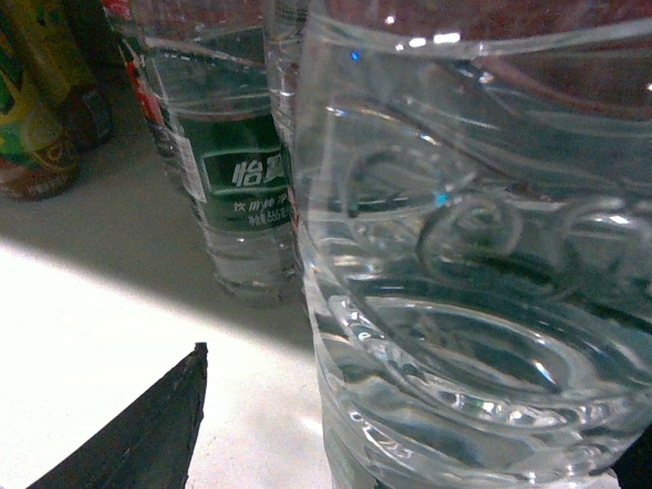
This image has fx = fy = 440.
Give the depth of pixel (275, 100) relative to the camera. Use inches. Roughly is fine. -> 6 in
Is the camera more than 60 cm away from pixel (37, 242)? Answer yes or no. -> no
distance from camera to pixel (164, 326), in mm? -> 246 mm
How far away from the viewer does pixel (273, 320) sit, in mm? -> 243 mm
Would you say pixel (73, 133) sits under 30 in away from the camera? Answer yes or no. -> yes
